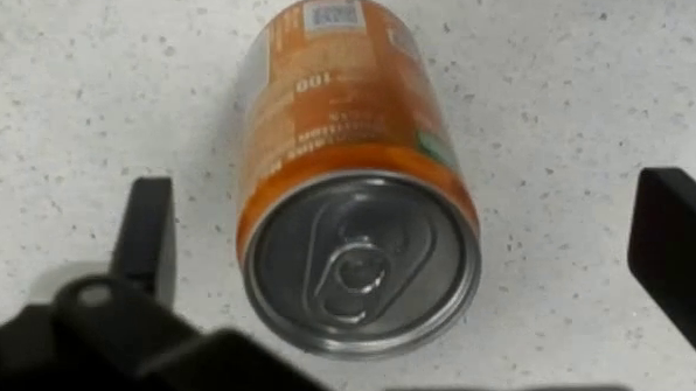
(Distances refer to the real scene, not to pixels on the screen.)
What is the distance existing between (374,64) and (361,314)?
0.219 feet

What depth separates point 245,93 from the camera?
260 mm

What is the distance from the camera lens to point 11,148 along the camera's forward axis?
11.43 inches

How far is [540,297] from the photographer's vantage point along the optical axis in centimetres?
34.5

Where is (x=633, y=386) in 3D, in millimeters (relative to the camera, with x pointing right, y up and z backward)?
(115, -77, -376)

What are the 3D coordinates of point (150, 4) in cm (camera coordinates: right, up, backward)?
(-6.4, 6.1, -26.5)

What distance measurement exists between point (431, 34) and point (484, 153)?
50 mm

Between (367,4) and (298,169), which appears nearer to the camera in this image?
(298,169)

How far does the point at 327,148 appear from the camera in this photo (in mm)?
190

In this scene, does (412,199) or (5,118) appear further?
(5,118)

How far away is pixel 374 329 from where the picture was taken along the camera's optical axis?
209 millimetres

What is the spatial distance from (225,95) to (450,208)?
120 mm

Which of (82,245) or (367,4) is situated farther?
(82,245)

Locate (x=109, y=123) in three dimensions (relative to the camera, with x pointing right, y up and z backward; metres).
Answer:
(-0.083, 0.025, -0.288)

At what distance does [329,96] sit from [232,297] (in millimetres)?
145

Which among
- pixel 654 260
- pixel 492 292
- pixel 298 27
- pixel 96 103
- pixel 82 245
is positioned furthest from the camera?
pixel 492 292

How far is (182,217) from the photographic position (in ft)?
1.02

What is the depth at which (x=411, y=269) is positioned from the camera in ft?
0.66

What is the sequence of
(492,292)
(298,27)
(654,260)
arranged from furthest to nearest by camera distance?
(492,292), (298,27), (654,260)

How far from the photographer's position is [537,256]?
0.33 meters

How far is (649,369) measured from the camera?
1.217ft

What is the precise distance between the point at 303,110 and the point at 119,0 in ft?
0.30

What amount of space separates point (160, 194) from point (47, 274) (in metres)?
0.19
